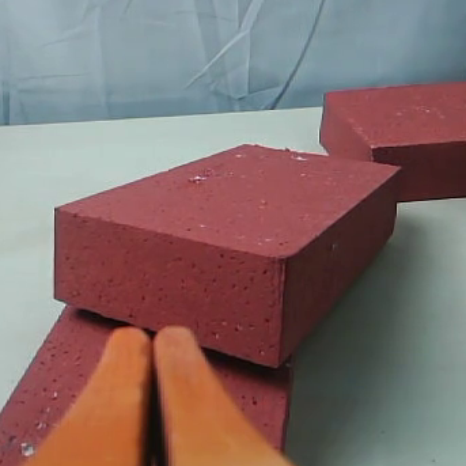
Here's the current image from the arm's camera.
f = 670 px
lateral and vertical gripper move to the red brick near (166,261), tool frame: Right by 8 mm; down by 59 mm.
